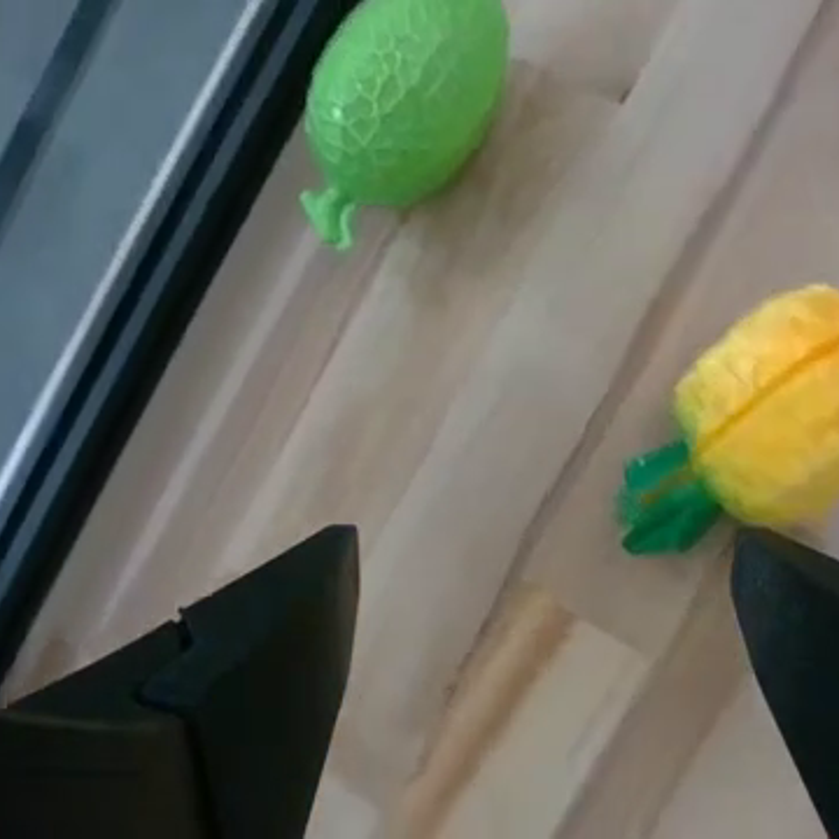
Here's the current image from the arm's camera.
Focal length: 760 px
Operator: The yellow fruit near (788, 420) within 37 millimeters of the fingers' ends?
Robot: no
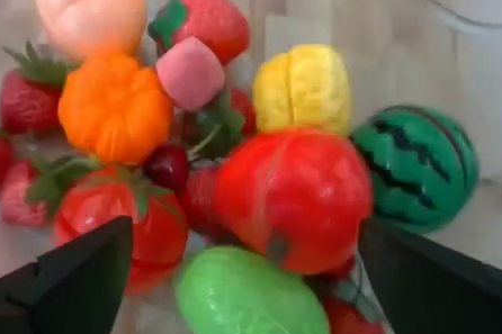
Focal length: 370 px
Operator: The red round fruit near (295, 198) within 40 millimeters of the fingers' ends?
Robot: yes
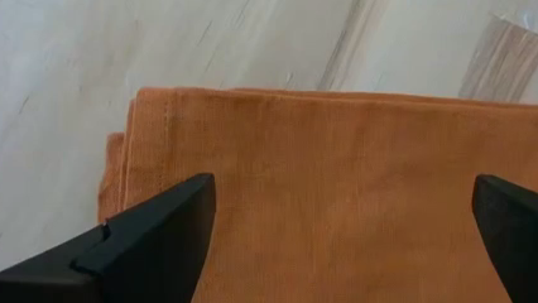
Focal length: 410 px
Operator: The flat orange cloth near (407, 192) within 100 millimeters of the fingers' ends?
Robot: yes
